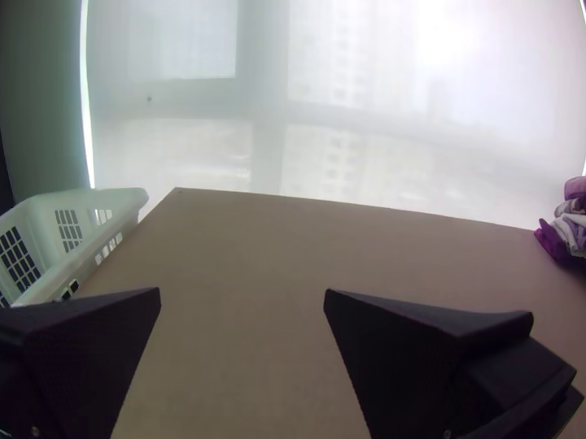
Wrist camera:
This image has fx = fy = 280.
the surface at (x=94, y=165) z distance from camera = 699mm
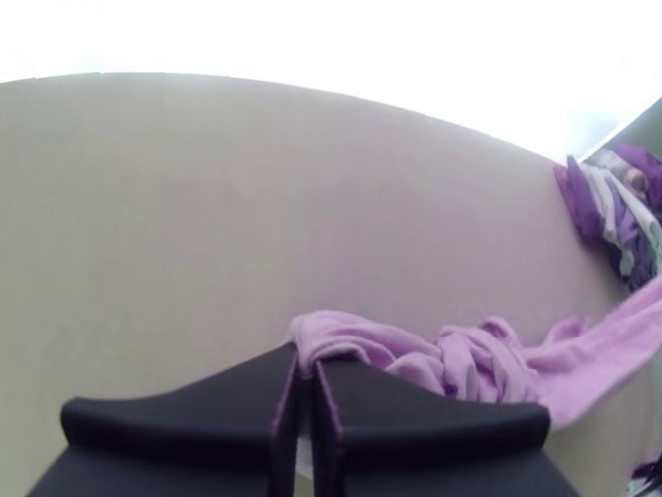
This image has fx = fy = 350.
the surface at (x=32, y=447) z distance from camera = 116mm
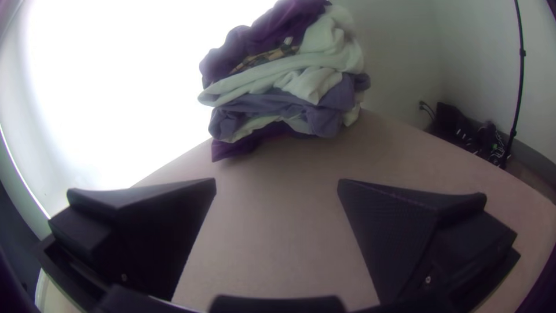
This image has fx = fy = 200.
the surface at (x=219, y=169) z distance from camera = 374mm
